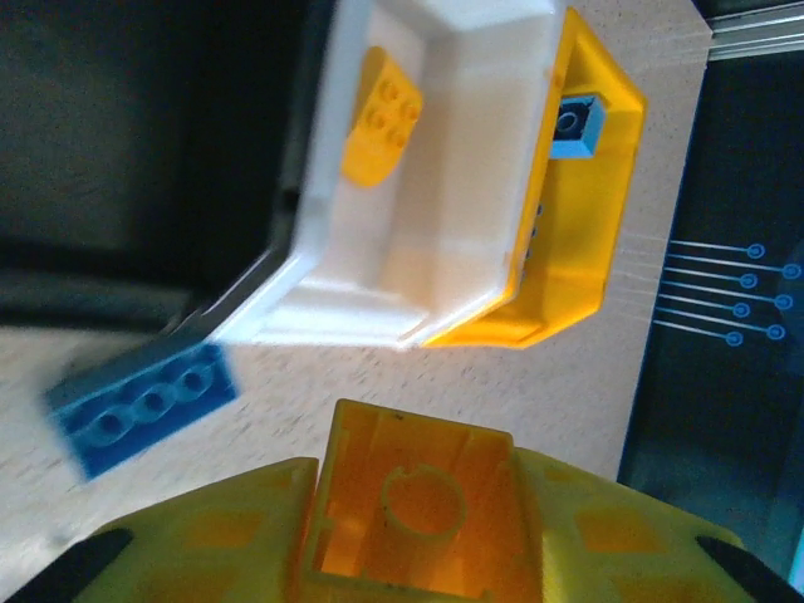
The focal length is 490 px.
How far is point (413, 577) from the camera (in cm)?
7.4
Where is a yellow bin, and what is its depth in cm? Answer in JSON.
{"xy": [557, 288], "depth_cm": 33.6}
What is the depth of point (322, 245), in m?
0.158
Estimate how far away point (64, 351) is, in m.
0.182
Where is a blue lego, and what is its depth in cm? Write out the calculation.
Location: (121, 407)
Endpoints: (122, 356), (167, 436)
Apparent span = √((167 - 122)² + (436 - 356)²) = 92 px
Real span ≈ 3.6 cm
Distance = focal length · real span / apparent span = 490 · 3.6 / 92 = 19.2 cm
